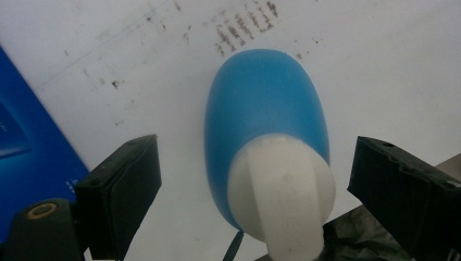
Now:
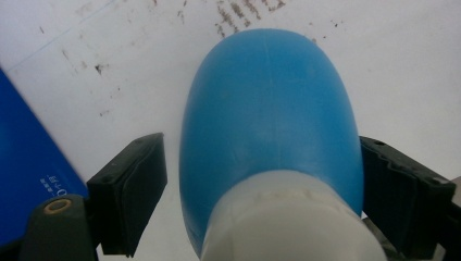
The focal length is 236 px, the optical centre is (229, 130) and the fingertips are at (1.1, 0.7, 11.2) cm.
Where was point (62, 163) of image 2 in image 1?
[81, 169]
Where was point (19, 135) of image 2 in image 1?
[46, 143]
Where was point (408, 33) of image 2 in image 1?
[377, 47]
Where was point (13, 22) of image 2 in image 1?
[42, 47]
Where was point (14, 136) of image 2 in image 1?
[42, 144]
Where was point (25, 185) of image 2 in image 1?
[53, 186]
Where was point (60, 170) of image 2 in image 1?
[81, 174]
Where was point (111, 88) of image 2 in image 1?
[126, 101]
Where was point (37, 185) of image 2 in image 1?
[62, 187]
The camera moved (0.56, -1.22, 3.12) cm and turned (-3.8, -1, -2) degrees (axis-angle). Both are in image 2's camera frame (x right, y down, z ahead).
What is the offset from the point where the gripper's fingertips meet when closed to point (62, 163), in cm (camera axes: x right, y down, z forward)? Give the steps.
In image 1: (81, 169)
Lens distortion: small
With the camera's turn undone = (81, 169) rotated by (3.8, 1, 2) degrees = (87, 148)
Disparity in x = 87 − 62 = 25 px
Pixels from centre = 87 − 229 = -142 px
Depth = (focal length × move right − pixels from centre × move ahead) ÷ disparity = (236 × 0.56 − (-142) × 3.12) ÷ 25 = (132.16 − (-443.04)) ÷ 25 = 575.2 ÷ 25 = 23.0 cm
Right of the camera ≈ -16.5 cm
Down from the camera ≈ 3.3 cm
From the fingertips = (right, down, depth) − fingertips = (-16.5, 3.3, 23.0) − (1.1, 0.7, 11.2) = (-17.6, 2.6, 11.8) cm
Between the fingers? no
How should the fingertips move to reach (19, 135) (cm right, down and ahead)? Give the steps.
In image 1: (46, 143)
Lens distortion: small
With the camera's turn undone = (46, 143) rotated by (3.8, 1, 2) degrees = (53, 121)
Disparity in x = 53 − 19 = 34 px
Pixels from centre = 53 − 229 = -176 px
Depth = (focal length × move right − pixels from centre × move ahead) ÷ disparity = (236 × 0.56 − (-176) × 3.12) ÷ 34 = (132.16 − (-549.12)) ÷ 34 = 681.28 ÷ 34 = 20.0 cm
Right of the camera ≈ -18.0 cm
Down from the camera ≈ 0.5 cm
From the fingertips = (right, down, depth) − fingertips = (-18.0, 0.5, 20.0) − (1.1, 0.7, 11.2) = (-19.1, -0.2, 8.8) cm
Between the fingers? no
